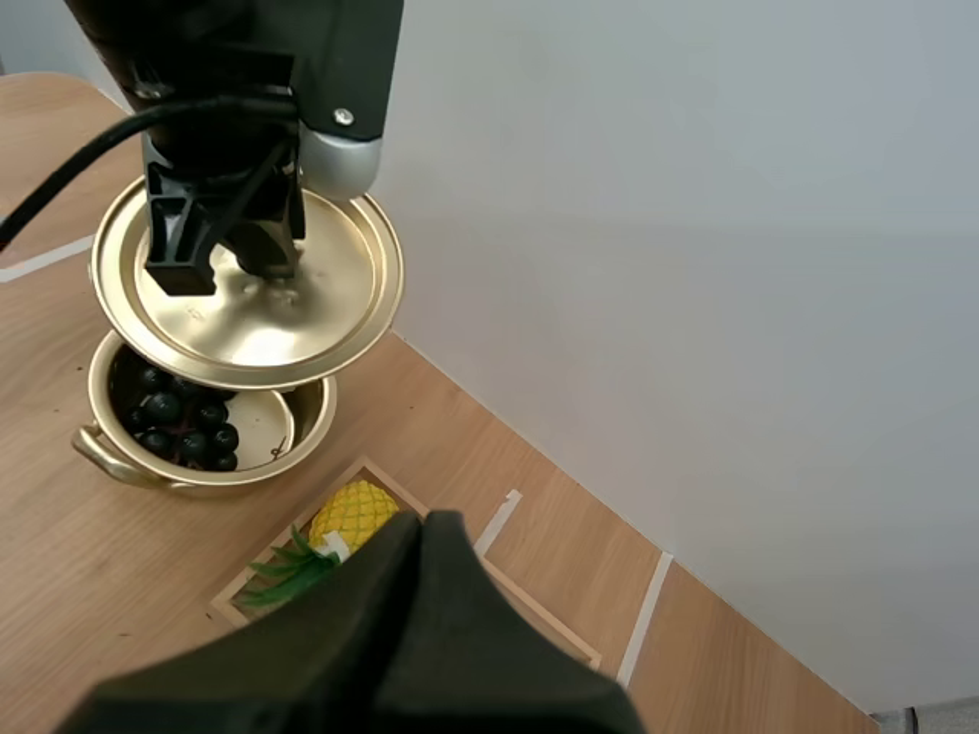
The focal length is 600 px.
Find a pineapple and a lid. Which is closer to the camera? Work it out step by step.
Pineapple: pixel (355, 513), depth ~ 42.2 cm
Lid: pixel (260, 335), depth ~ 34.1 cm
Comparison: 34.1 < 42.2
Answer: lid
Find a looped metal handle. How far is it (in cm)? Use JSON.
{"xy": [86, 442], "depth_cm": 34.6}
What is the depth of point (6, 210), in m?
0.512
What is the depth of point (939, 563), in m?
0.454
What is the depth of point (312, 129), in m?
0.209
